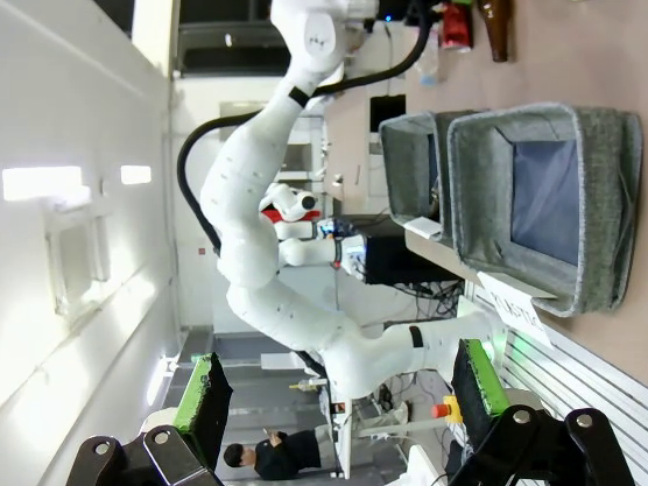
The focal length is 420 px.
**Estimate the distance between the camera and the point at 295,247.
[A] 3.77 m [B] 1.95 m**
[B]

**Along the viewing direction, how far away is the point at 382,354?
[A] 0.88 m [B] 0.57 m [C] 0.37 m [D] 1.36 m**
[A]

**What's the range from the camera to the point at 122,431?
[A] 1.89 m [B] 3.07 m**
[B]

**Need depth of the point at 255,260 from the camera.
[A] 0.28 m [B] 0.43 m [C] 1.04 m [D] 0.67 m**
[D]

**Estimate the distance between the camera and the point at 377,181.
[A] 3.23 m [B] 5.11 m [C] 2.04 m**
[C]

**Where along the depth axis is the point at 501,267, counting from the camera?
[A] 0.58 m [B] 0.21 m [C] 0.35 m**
[A]

